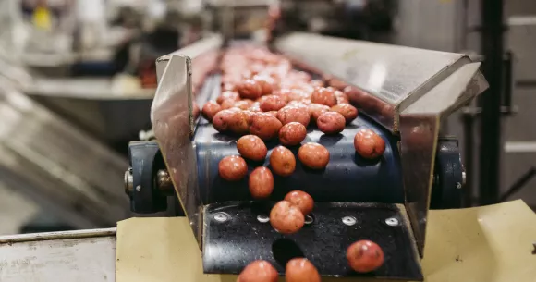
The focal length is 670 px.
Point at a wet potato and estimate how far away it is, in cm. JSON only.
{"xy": [264, 126], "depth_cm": 123.7}
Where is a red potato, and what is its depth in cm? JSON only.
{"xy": [364, 256], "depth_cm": 105.3}
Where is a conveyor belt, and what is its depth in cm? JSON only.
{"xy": [316, 183], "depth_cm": 120.4}
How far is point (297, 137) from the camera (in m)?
1.226
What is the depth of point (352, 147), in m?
1.233
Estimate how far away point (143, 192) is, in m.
1.191
